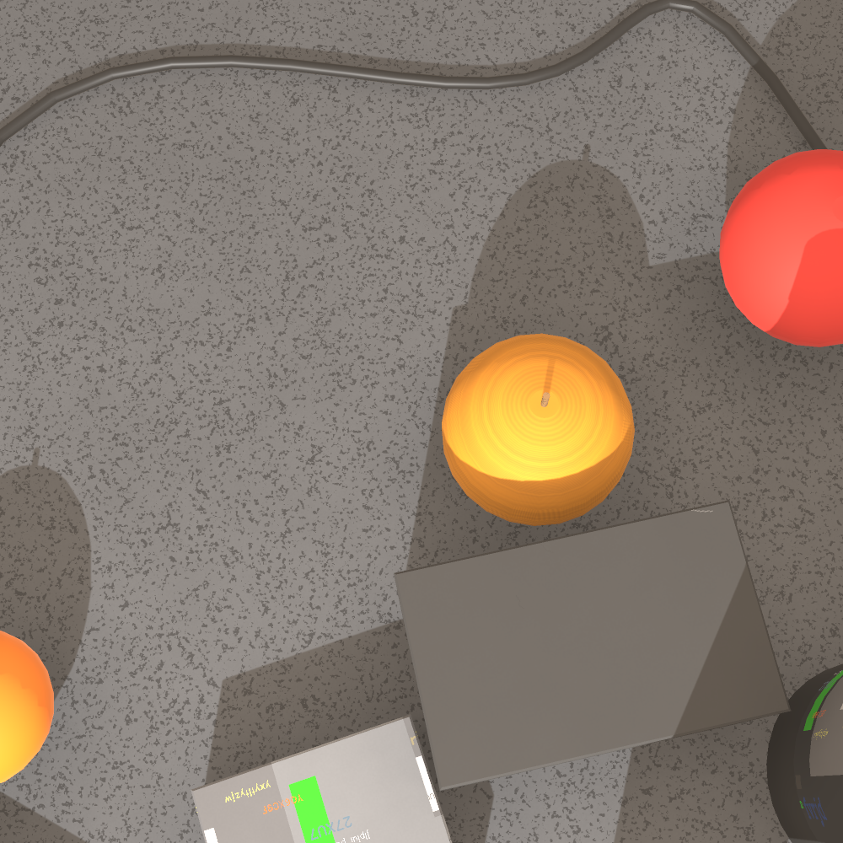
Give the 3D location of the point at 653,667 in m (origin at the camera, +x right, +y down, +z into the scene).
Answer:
(0.079, 0.083, 0.434)

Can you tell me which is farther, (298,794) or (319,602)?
(319,602)

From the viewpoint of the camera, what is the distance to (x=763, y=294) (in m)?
0.499

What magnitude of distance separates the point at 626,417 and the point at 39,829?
0.276 m

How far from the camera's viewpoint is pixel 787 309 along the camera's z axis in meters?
0.496

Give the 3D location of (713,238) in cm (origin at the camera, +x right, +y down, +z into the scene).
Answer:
(12.8, -8.0, 56.0)

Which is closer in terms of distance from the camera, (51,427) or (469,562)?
(469,562)

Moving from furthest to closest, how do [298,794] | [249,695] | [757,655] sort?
[249,695] > [298,794] > [757,655]

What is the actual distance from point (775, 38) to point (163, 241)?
0.293 m

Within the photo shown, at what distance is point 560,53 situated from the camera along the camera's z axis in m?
0.587

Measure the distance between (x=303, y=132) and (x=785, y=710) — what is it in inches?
12.70

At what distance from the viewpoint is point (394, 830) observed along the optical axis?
0.465 meters

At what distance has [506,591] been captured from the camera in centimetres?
44.2

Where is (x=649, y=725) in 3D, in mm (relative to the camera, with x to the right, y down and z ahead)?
(76, 102, 428)

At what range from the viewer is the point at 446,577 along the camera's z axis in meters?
0.443

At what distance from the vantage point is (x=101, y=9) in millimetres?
596

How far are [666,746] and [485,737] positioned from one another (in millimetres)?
105

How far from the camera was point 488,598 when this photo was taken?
0.441 metres

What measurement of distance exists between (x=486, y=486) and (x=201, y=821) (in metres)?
0.161

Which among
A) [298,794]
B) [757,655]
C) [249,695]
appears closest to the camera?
[757,655]

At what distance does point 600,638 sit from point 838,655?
5.05 inches

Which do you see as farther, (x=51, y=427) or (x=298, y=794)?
(x=51, y=427)

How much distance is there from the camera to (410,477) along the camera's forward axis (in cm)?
53.1
